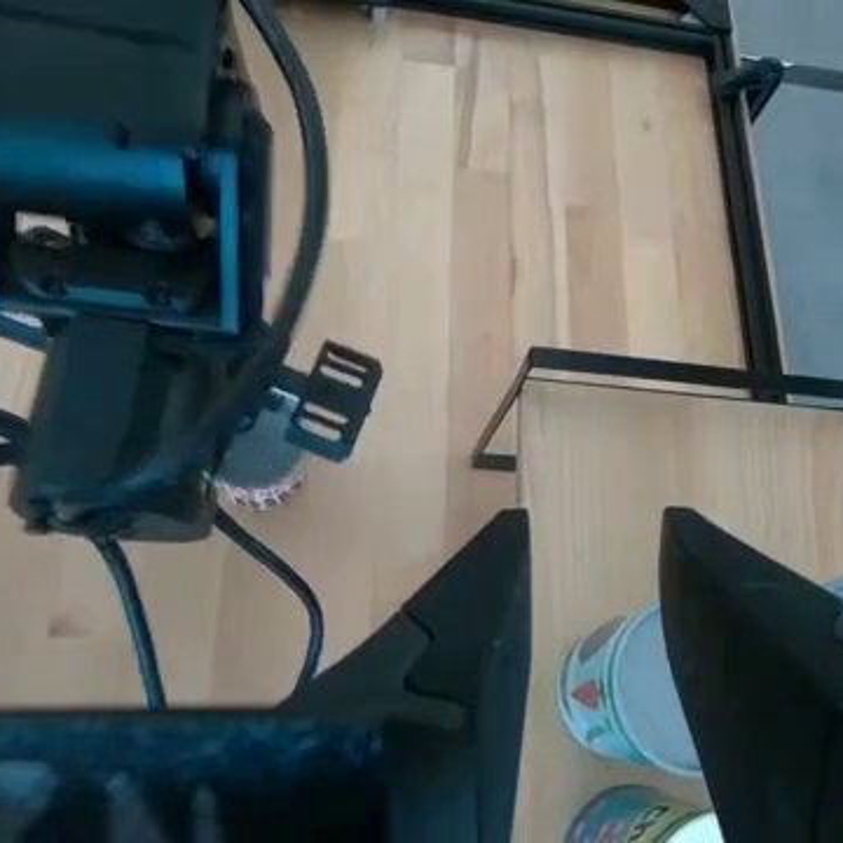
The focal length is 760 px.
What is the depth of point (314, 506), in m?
0.502
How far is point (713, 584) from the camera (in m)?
0.080
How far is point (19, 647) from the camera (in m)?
0.438
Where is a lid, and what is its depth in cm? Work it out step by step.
Pixel: (647, 703)
Edges: (628, 623), (666, 768)
Apparent size = sqrt((666 - 628)**2 + (768 - 623)**2) = 150 px
Actual size ~ 5.3 cm
Distance = focal length * actual size / apparent size = 760 * 5.3 / 150 = 26.9 cm
